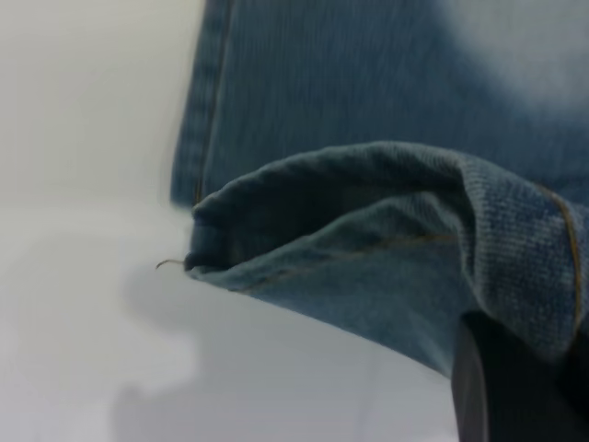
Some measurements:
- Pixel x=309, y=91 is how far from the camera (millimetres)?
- 275 millimetres.
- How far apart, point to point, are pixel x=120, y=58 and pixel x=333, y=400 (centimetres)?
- roughly 19.6 centimetres
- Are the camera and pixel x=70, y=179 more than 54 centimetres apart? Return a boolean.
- False
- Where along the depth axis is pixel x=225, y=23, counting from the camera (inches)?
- The camera is 11.3 inches from pixel x=225, y=23.
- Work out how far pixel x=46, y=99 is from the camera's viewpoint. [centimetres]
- About 27.2 centimetres from the camera.
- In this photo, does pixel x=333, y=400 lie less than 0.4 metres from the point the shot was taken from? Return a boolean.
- True
